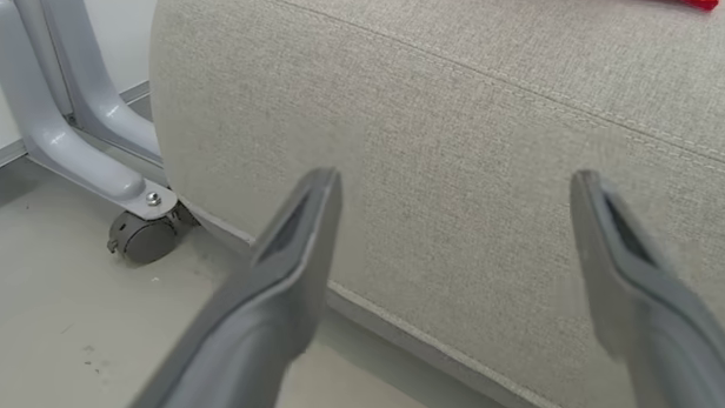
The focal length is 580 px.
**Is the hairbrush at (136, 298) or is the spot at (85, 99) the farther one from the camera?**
not found

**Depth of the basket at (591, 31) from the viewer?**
not visible

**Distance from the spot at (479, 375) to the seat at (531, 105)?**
about 23.6 cm

